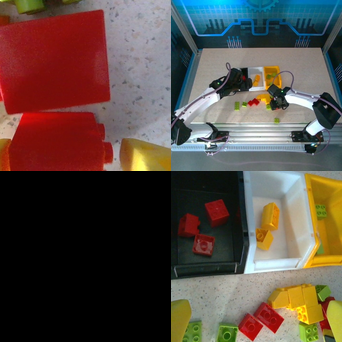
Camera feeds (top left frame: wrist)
Operator: Tell me the distance from the camera to the red brick at column 53, row 163.
Robot: around 0.075 m
